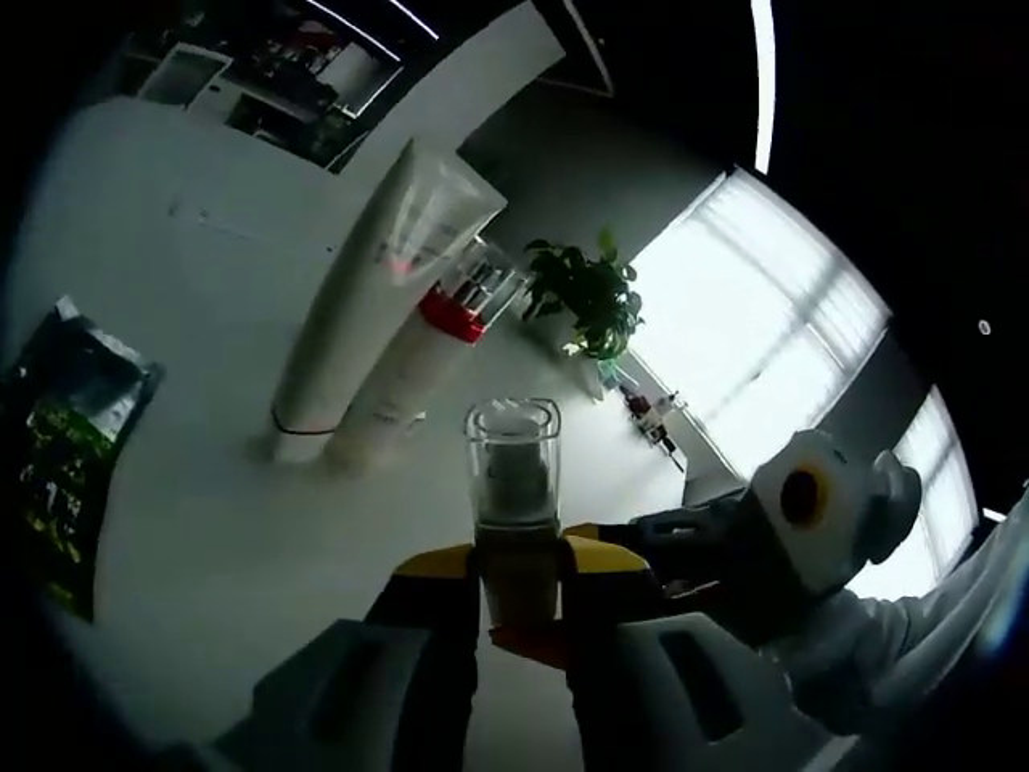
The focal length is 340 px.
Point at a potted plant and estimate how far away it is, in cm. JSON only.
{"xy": [590, 288], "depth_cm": 85.8}
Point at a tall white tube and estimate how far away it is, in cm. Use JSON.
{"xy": [430, 205], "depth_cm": 11.4}
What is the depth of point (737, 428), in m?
1.938
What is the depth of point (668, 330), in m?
2.217
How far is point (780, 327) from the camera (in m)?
1.813
